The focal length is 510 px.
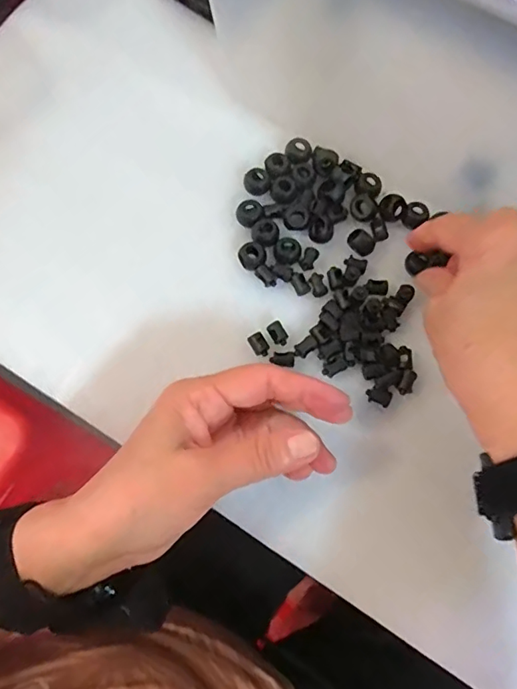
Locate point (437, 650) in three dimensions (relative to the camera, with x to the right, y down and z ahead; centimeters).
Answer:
(9.4, 16.0, 26.8)

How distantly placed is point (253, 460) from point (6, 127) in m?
0.288

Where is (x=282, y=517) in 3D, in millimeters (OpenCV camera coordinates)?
(13, 97, 287)

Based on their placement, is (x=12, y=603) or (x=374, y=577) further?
(x=374, y=577)

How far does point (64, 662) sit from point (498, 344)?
29.6 cm

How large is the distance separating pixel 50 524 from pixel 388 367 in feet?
0.653

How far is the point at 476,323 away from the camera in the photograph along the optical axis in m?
0.223

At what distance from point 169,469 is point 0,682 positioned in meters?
0.174

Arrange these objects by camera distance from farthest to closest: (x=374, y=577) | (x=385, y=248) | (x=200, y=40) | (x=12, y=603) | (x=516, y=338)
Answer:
(x=200, y=40) > (x=385, y=248) > (x=374, y=577) > (x=12, y=603) > (x=516, y=338)

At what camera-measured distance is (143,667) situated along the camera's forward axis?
11.91 inches

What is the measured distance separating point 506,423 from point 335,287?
0.143 metres

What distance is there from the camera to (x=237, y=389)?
0.842ft

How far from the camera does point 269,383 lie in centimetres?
25.9

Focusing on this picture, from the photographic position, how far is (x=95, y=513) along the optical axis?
229 mm

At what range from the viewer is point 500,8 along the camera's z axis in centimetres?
19.7

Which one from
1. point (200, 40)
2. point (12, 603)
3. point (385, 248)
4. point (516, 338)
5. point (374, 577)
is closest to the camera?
point (516, 338)

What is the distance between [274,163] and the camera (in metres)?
0.342

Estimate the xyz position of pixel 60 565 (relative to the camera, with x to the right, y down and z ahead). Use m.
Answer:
(-0.091, 0.101, 0.235)

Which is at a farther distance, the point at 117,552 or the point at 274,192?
the point at 274,192

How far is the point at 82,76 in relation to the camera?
359 mm

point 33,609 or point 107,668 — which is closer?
point 33,609

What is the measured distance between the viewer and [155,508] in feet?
0.753

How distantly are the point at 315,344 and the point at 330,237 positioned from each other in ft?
0.240
